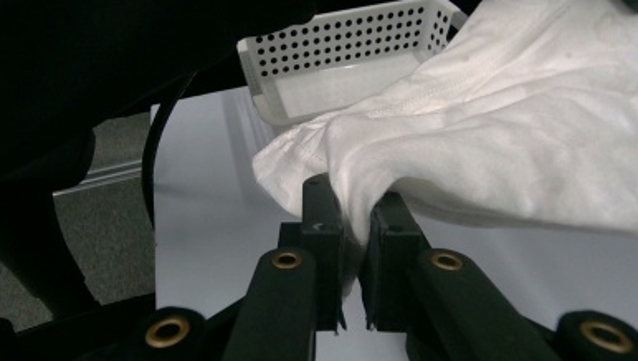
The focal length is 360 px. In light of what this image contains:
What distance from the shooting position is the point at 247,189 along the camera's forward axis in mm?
357

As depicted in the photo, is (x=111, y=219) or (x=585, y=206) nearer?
(x=585, y=206)

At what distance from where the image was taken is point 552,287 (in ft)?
0.954

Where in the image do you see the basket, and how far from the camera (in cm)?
[347,52], 46.6 cm

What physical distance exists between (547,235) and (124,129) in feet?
4.658

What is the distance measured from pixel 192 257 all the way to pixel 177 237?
27mm

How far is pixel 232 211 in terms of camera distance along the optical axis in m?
0.341

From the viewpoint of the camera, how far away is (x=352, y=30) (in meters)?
0.447

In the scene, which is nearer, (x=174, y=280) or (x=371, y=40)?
(x=174, y=280)

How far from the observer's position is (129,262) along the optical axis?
3.331 feet

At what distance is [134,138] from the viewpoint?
1318mm

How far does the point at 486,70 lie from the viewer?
0.525 feet

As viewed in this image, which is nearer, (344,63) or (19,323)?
(344,63)

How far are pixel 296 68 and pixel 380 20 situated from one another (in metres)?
0.122

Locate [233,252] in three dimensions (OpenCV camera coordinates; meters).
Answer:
(-0.075, 0.063, 0.314)

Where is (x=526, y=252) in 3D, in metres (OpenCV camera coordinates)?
(0.176, 0.061, 0.310)

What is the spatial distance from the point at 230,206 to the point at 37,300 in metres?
0.977

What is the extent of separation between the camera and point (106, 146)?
1293mm
